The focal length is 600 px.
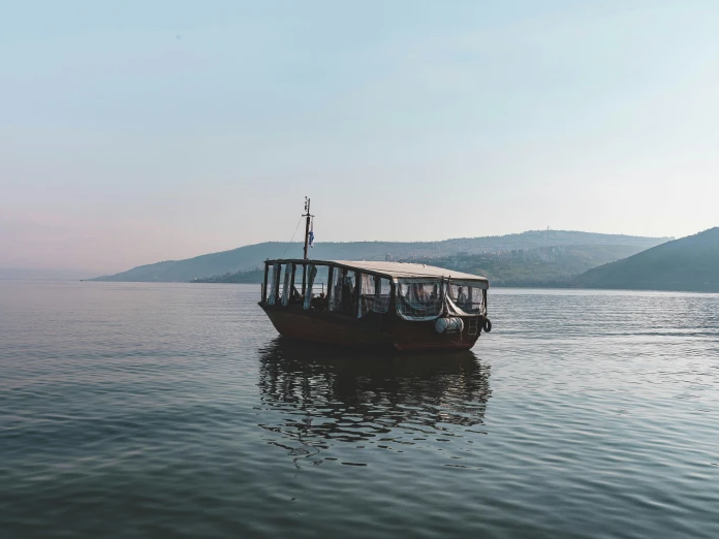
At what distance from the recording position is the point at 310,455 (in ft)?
48.9

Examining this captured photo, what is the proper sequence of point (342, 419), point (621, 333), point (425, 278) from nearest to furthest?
point (342, 419) < point (425, 278) < point (621, 333)

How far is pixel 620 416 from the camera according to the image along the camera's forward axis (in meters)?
20.4

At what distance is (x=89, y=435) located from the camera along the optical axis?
1656 cm

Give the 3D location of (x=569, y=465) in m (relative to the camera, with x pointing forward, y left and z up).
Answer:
(14.33, -5.02, -4.68)

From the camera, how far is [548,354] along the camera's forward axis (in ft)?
130

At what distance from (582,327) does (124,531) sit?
60.2 meters

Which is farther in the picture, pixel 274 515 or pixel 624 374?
pixel 624 374

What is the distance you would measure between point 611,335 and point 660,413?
3691cm

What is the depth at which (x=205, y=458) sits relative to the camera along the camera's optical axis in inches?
569

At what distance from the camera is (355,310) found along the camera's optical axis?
35.3 meters

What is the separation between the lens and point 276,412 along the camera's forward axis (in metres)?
20.3

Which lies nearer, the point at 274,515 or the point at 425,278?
the point at 274,515

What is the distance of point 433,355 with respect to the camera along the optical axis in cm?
3719

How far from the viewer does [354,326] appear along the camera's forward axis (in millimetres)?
34599

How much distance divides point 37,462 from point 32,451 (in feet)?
3.52

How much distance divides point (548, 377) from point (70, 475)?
2257cm

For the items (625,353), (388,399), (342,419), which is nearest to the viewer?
(342,419)

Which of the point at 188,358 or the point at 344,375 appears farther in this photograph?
the point at 188,358

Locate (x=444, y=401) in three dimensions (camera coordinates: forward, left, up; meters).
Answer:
(23.11, -3.28, -5.07)

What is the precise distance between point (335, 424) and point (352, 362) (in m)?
14.3

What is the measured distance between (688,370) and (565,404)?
14.9 m

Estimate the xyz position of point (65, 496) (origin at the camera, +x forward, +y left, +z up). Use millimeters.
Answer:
(11682, 5658, -4371)
